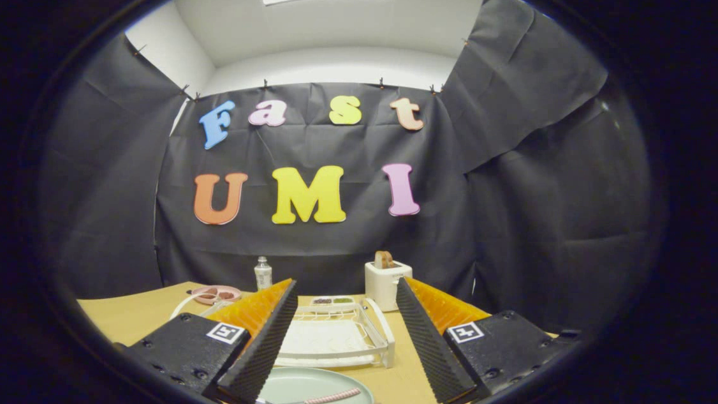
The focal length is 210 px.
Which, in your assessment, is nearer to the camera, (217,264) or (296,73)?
(217,264)

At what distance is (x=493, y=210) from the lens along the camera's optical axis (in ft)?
2.91

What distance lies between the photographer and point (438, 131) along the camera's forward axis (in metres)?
1.20

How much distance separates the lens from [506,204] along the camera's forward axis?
0.79 meters

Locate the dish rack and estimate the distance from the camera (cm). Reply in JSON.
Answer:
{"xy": [344, 336], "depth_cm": 38.3}

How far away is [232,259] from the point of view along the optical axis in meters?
0.81

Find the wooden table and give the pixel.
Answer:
(127, 317)

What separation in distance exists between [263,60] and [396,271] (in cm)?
207.0

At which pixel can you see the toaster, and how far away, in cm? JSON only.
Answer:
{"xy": [387, 283], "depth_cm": 57.1}

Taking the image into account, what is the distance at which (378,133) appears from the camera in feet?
3.66

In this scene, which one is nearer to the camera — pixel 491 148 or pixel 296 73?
pixel 491 148

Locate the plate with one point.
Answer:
(312, 390)

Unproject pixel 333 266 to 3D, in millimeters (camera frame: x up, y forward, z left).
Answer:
(-339, 897, 116)

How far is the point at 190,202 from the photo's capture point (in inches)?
32.11

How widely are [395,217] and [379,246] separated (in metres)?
0.18

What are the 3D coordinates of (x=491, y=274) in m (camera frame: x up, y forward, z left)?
(-0.433, 0.841, -0.700)

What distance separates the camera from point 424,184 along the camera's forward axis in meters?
1.10

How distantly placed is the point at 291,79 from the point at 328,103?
0.47 meters

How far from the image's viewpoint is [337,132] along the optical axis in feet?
3.50

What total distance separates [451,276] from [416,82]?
1.60 metres
